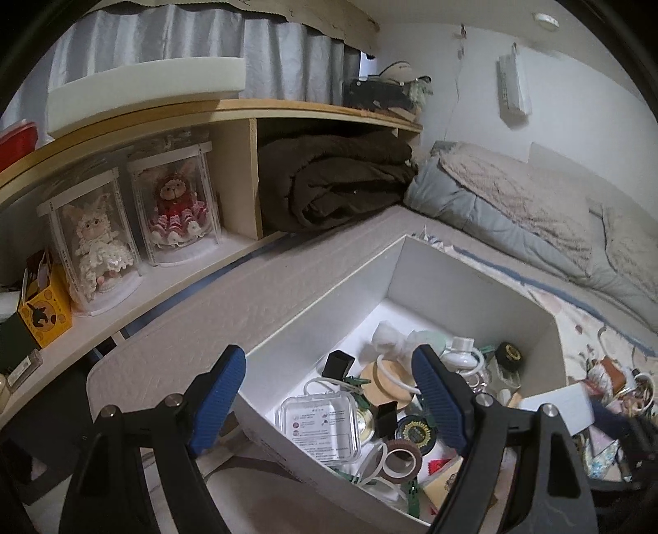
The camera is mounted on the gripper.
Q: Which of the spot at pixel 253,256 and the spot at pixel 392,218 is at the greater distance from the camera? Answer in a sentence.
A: Between the spot at pixel 253,256 and the spot at pixel 392,218, the one lying at greater depth is the spot at pixel 392,218.
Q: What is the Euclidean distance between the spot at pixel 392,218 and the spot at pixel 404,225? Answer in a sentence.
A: The spot at pixel 392,218 and the spot at pixel 404,225 are 50 millimetres apart.
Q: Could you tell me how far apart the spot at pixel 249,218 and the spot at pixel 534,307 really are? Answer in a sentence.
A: Between the spot at pixel 249,218 and the spot at pixel 534,307, the distance is 517 millimetres.
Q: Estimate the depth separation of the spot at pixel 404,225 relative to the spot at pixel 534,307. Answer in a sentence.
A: The additional distance from the camera to the spot at pixel 404,225, beyond the spot at pixel 534,307, is 441 millimetres.
